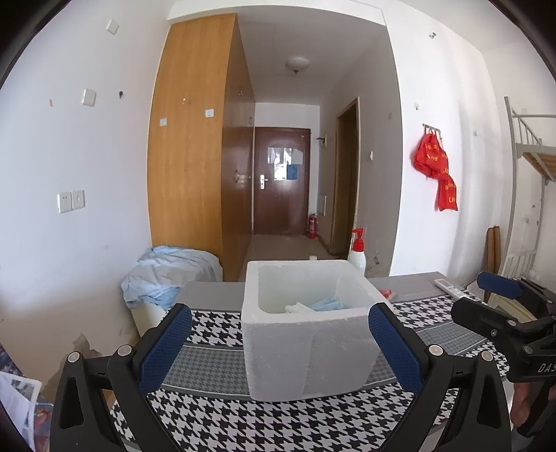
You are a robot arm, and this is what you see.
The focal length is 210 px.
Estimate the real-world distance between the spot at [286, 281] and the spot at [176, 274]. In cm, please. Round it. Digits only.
100
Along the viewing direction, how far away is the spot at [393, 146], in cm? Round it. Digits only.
136
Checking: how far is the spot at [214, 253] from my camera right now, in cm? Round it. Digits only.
151
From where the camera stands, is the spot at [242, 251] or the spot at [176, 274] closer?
spot at [176, 274]
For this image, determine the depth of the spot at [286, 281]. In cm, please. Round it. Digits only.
36
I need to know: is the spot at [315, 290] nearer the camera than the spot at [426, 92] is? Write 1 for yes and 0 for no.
1
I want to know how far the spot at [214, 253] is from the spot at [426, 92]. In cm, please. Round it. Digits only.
214
